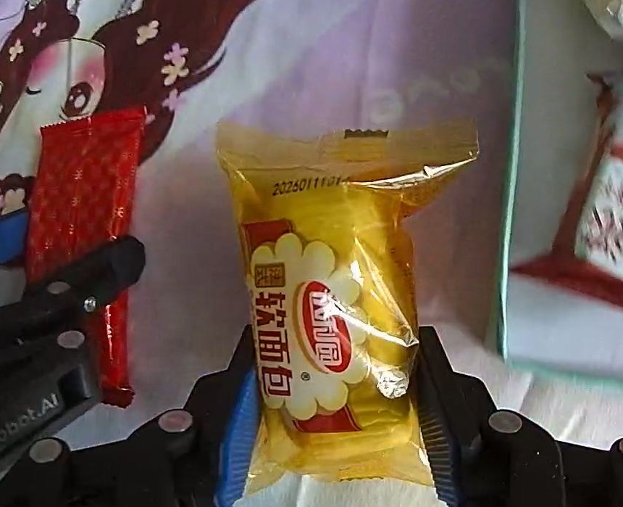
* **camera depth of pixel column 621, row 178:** 0.103m
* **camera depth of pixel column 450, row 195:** 0.141m
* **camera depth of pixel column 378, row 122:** 0.151m
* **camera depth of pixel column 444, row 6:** 0.151m
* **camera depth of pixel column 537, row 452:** 0.065m
